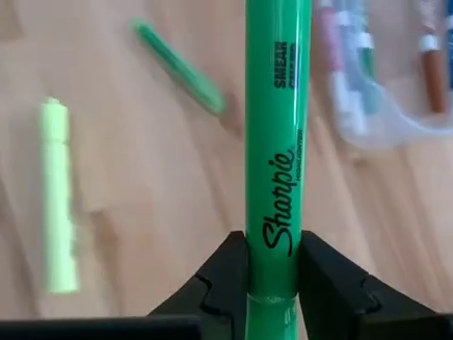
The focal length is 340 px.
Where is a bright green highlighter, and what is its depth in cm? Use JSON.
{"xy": [278, 17], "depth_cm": 8.1}
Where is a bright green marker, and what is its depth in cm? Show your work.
Location: (59, 229)
Opposite edges: (52, 99), (63, 293)
Size in pixels = sqrt((63 - 52)^2 + (293 - 99)^2) = 194 px
True size ≈ 11.7 cm
Distance from the camera = focal length * true size / size in pixels = 340 * 11.7 / 194 = 20.5 cm
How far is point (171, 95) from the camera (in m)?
0.232
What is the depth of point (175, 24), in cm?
23.6
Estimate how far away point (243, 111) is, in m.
0.238
